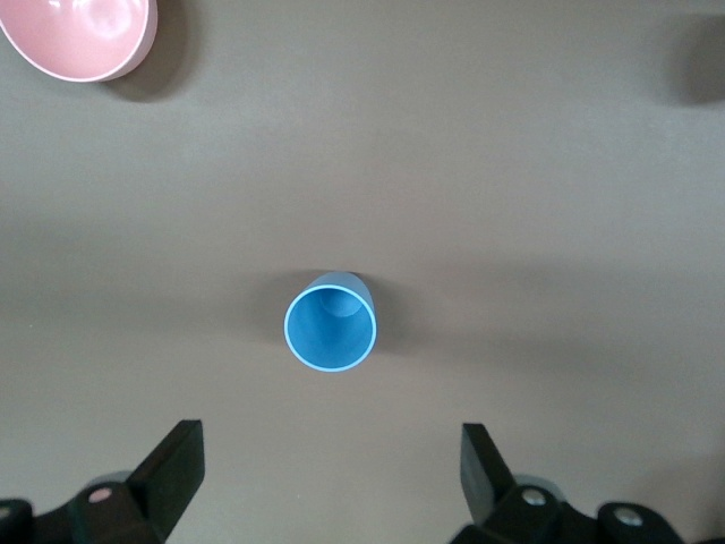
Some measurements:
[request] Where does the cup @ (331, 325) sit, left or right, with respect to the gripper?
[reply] left
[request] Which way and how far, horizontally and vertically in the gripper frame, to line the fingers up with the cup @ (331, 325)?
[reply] left 22 mm; down 29 mm
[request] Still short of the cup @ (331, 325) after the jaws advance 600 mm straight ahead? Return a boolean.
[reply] false
